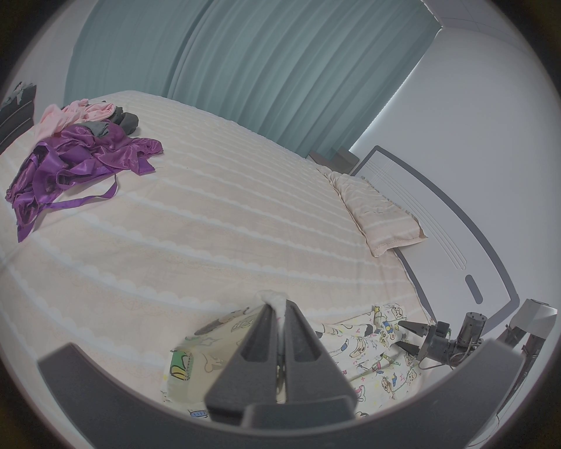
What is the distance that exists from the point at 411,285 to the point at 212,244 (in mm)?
931

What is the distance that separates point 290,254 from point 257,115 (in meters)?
1.270

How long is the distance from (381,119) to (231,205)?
1.639m

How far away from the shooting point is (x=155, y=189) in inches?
9.85

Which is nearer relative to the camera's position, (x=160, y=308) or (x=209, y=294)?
(x=160, y=308)

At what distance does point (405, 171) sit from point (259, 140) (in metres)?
1.006

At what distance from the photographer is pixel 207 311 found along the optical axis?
172 mm

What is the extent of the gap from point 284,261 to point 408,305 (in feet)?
1.948

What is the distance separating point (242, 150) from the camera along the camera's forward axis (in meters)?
0.606

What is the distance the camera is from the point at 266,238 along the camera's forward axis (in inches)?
12.71

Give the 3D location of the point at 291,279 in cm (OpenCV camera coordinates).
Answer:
(2.3, 10.7, 28.0)

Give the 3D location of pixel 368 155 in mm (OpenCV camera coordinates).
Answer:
(786, -602, 1151)

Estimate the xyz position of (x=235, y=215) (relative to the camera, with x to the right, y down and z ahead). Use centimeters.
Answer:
(-9.5, -1.9, 32.3)

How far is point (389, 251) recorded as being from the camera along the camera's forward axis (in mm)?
714

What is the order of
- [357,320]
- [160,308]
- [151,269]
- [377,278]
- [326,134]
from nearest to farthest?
1. [160,308]
2. [151,269]
3. [357,320]
4. [377,278]
5. [326,134]

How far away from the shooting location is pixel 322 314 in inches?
10.14

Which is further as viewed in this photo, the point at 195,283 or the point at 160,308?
the point at 195,283

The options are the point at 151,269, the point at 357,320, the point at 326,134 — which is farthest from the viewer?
the point at 326,134

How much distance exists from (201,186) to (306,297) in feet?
1.091

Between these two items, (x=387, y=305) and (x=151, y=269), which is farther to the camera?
(x=387, y=305)

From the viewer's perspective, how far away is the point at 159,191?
0.253m

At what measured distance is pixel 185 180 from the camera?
31.3cm

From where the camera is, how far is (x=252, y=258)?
270mm
